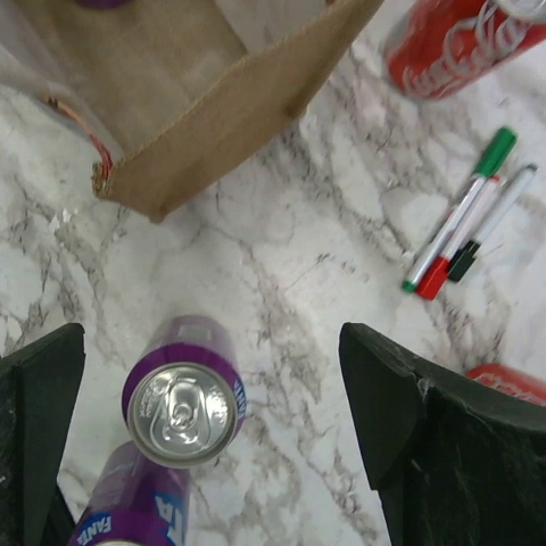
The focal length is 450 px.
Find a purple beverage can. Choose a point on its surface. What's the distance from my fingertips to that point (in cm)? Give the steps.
Where the fingertips would meet: pixel (212, 330), depth: about 14.9 cm
Purple beverage can: pixel (138, 503), depth: about 24.7 cm
Forward = object depth - fingertip depth = 24.7 - 14.9 = 9.8 cm
Right of the fingertips: about -4.6 cm
Down from the fingertips: about 10.9 cm
Distance = sqrt(forward^2 + right^2 + down^2) = sqrt(9.8^2 + (-4.6)^2 + 10.9^2) = 15.4 cm
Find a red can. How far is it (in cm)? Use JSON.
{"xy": [447, 42], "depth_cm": 24.6}
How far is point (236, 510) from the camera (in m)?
0.344
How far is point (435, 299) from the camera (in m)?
0.339
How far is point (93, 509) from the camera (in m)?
0.249
